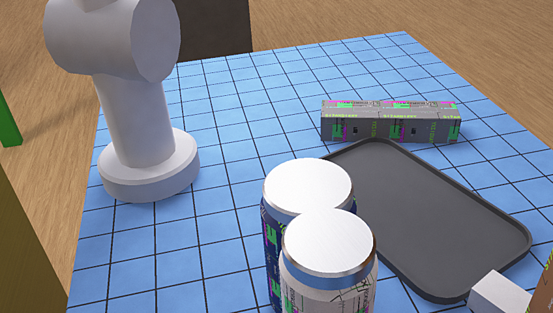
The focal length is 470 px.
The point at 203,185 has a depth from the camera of 56cm.
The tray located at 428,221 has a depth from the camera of 49cm.
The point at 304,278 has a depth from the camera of 27cm.
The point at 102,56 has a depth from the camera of 44cm.
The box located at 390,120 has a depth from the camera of 60cm.
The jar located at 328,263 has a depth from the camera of 26cm.
